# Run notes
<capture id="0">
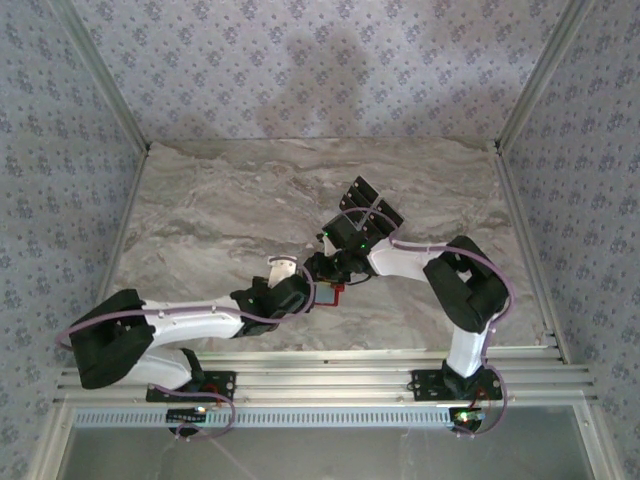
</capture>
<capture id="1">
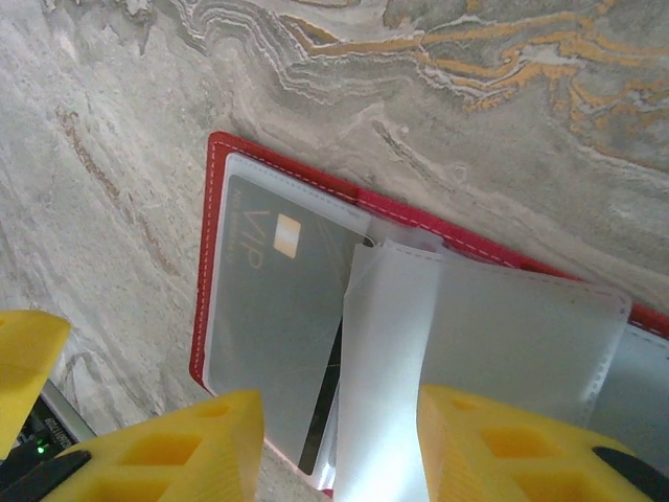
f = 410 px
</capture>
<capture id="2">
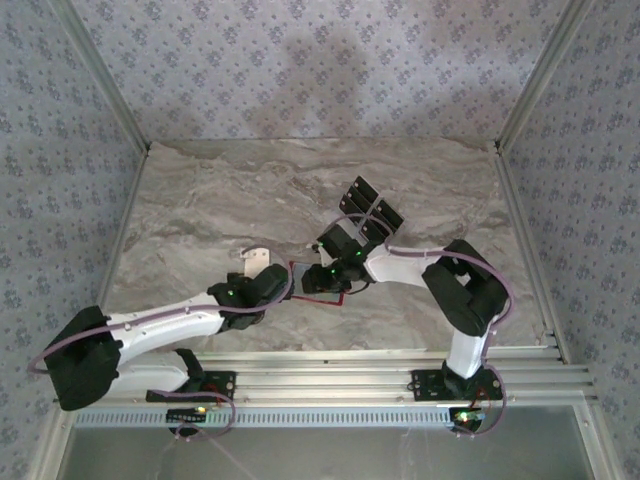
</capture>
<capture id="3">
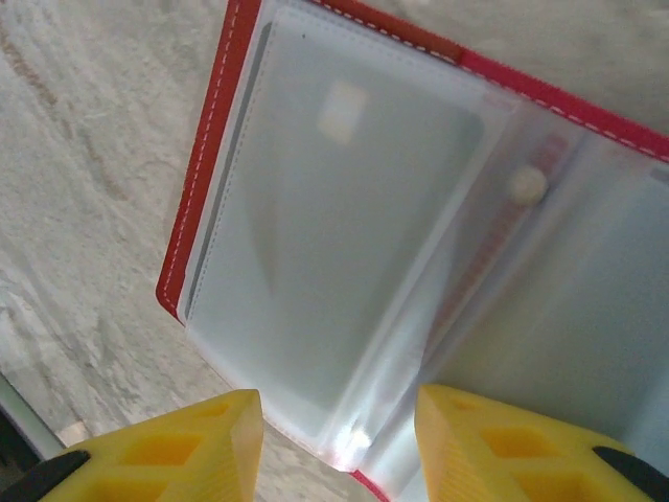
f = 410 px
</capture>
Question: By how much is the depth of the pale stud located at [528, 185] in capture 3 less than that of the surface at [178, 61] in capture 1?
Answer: 65 millimeters

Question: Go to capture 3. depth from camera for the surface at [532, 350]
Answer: 86 millimeters

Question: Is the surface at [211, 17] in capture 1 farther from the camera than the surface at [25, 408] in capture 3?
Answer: no

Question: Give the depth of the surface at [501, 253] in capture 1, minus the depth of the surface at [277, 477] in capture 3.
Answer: -44 millimeters

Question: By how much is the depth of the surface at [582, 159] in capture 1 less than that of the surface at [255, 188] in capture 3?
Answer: 39 millimeters

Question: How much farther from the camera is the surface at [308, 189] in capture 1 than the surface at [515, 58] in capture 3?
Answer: 42 millimeters

